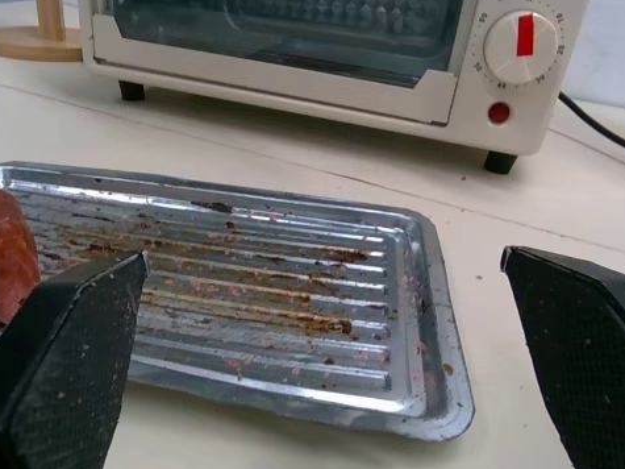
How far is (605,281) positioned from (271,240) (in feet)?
0.568

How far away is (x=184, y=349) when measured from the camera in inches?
6.51

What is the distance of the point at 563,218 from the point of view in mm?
307

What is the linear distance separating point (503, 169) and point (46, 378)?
339 mm

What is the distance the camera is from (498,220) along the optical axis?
0.969 feet

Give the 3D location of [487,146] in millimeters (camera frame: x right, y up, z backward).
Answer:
(110, 55, -327)

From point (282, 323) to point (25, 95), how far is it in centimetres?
34.6

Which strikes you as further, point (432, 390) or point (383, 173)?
point (383, 173)

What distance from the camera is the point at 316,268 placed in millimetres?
222

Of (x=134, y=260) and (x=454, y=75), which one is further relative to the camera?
(x=454, y=75)

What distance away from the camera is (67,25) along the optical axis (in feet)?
1.904

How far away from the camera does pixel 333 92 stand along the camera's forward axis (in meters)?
0.352

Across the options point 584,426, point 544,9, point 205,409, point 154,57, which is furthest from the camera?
point 154,57

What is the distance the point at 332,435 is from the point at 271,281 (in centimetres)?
7.8

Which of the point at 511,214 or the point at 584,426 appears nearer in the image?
the point at 584,426

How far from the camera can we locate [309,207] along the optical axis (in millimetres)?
256

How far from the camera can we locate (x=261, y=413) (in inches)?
5.85

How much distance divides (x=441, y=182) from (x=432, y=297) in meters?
0.151

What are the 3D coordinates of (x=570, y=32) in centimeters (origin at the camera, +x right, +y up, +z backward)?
(14.7, 11.5, -29.7)

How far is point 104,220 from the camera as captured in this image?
0.779 feet

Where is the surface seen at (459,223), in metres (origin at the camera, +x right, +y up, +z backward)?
(0.081, 0.006, -0.286)

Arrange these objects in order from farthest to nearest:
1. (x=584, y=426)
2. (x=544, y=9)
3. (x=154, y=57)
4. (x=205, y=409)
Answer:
(x=154, y=57)
(x=544, y=9)
(x=205, y=409)
(x=584, y=426)

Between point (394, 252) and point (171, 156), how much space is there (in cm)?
17.0
